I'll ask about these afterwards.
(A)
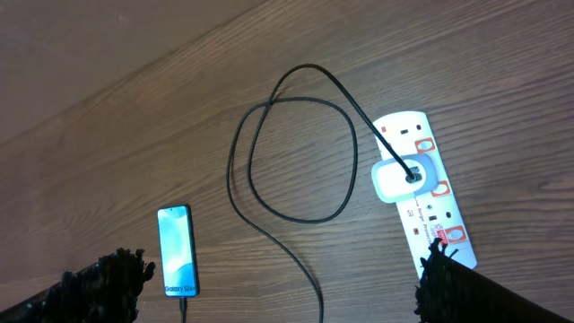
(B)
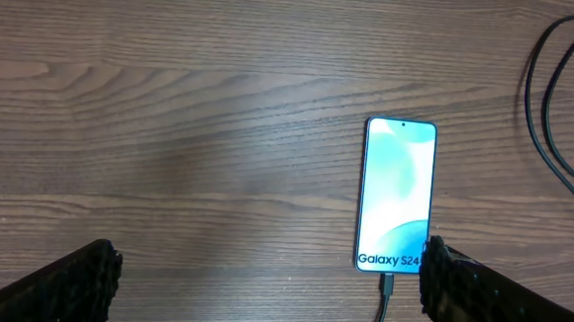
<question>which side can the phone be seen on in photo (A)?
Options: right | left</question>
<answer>left</answer>
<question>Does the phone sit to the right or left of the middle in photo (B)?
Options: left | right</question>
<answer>right</answer>
